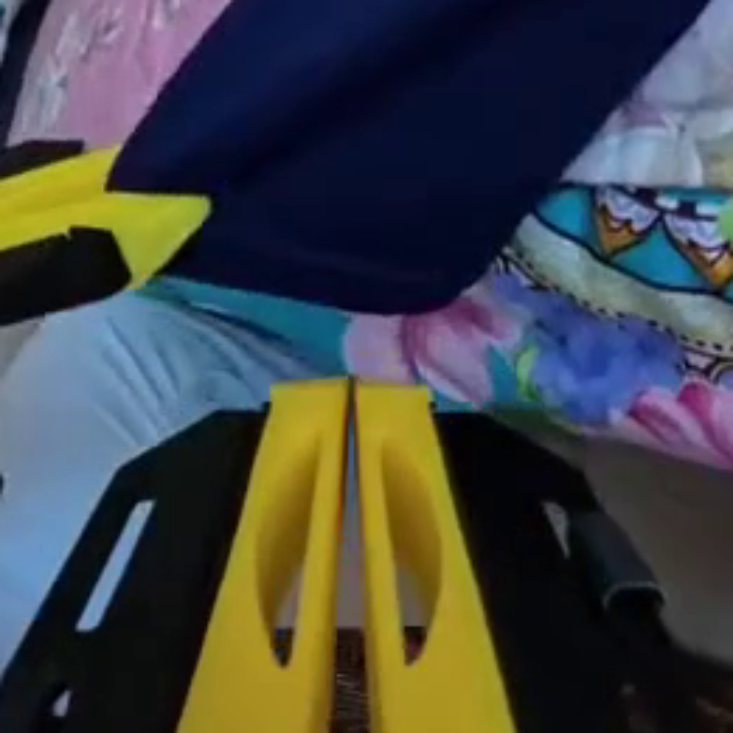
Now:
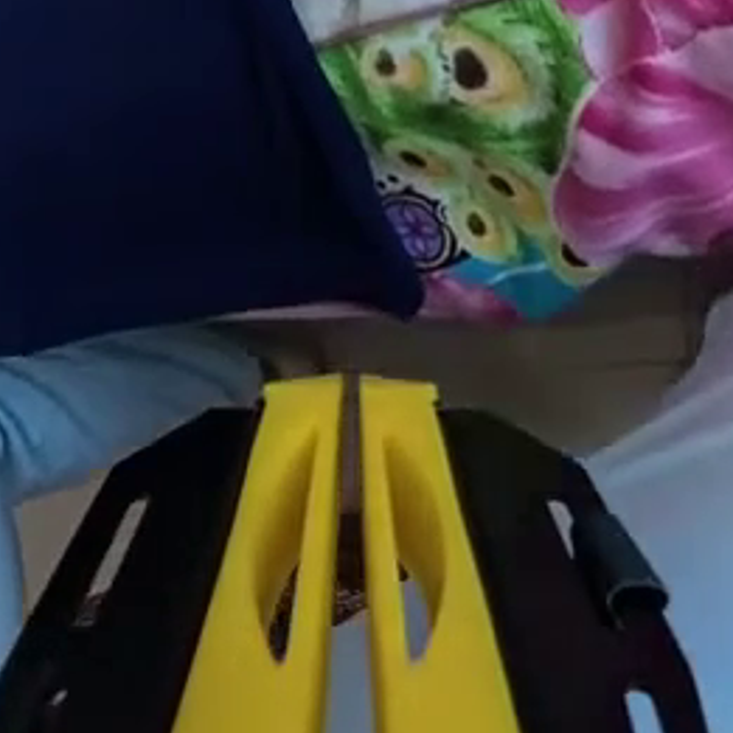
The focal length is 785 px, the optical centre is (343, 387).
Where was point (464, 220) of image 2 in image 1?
out of view
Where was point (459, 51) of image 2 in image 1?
out of view
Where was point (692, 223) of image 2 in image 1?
out of view
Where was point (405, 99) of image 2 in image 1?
out of view
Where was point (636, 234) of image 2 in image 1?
out of view
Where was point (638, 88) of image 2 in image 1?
out of view
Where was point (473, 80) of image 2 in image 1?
out of view
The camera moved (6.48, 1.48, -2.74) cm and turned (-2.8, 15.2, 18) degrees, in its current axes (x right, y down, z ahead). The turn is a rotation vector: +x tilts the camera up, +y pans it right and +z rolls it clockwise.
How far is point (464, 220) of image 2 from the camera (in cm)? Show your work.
Match in image 1: out of view, so can't triangulate
Estimated depth ~ 24.9 cm
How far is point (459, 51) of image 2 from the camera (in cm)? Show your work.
Match in image 1: out of view, so can't triangulate
Estimated depth ~ 19.8 cm
